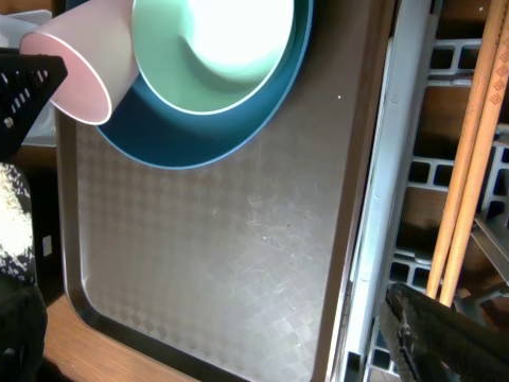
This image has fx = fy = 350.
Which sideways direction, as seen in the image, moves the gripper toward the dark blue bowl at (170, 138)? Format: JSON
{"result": "left"}
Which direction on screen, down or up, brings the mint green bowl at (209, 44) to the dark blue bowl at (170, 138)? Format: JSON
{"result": "down"}
